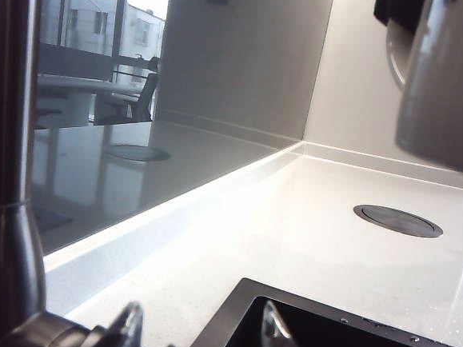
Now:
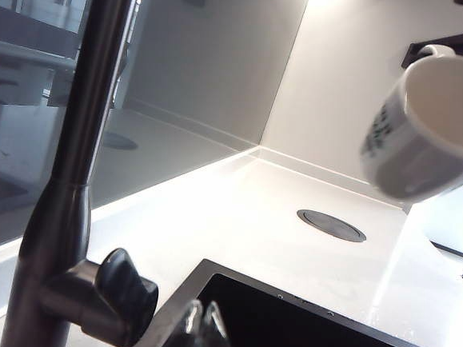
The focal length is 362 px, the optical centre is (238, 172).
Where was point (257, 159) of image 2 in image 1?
[301, 155]
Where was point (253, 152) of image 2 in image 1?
[296, 148]
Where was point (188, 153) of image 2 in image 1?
[219, 156]
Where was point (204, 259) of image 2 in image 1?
[243, 278]
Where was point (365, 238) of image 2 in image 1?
[441, 232]
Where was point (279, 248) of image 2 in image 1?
[336, 254]
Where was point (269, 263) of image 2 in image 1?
[325, 275]
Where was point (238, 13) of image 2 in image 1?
out of view
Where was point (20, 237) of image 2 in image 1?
hidden
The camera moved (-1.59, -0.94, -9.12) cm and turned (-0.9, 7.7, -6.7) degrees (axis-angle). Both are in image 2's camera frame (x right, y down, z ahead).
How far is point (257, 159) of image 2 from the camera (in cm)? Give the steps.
Match in image 1: (301, 155)
Lens distortion: small
Without the rotation = (301, 155) rotated by (0.9, -7.7, 6.7) degrees = (254, 154)
Parallax in y = 154 - 159 = -5 px, too small to triangulate
Depth ~ 148.4 cm
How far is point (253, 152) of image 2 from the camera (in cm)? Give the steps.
Match in image 1: (296, 148)
Lens distortion: small
Without the rotation = (296, 148) rotated by (0.9, -7.7, 6.7) degrees = (250, 147)
Parallax in y = 147 - 152 = -5 px, too small to triangulate
Depth ~ 137.6 cm
